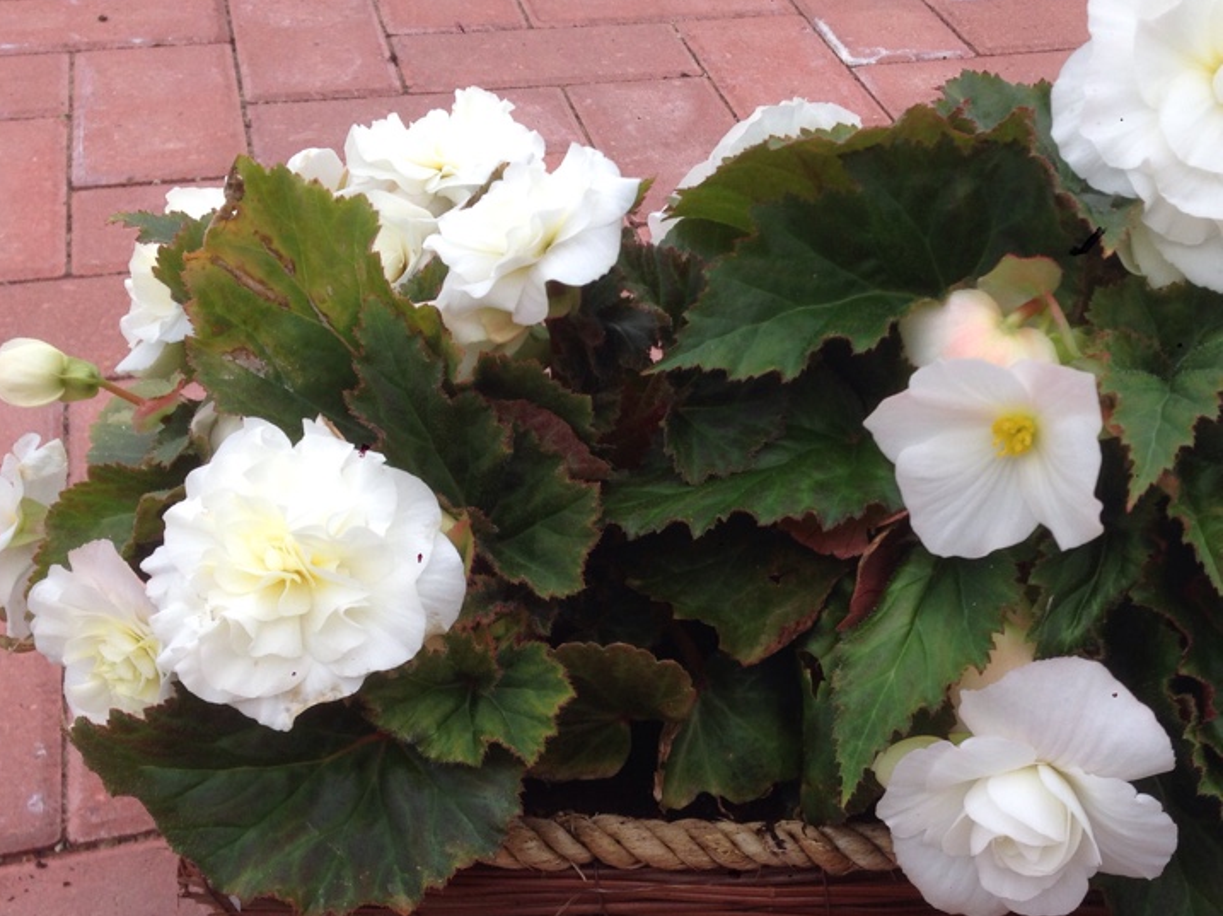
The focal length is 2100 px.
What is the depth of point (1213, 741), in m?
0.666
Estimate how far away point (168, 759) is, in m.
0.705
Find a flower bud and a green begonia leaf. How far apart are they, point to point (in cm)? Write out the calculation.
Flower bud: at (40, 374), depth ≈ 75.2 cm
Green begonia leaf: at (304, 804), depth ≈ 71.2 cm
Difference across the image ≈ 17.9 cm
Depth difference = 75.2 − 71.2 = 4.0 cm
Straight-line distance = √(difference across the image² + depth difference²) = √(17.9² + 4.0²) = 18.3 cm
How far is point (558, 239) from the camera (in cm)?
69.5
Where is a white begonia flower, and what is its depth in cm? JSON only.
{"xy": [297, 572], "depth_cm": 63.4}
